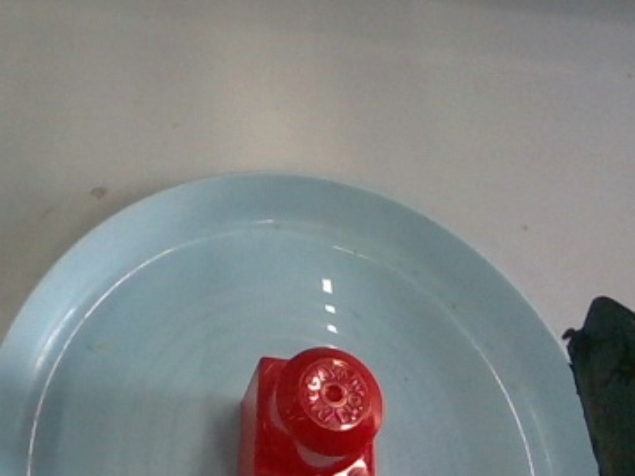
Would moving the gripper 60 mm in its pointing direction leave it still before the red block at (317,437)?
No
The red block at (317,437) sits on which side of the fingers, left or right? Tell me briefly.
From what I can see, right.
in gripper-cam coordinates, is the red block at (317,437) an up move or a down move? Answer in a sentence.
The gripper should go down.
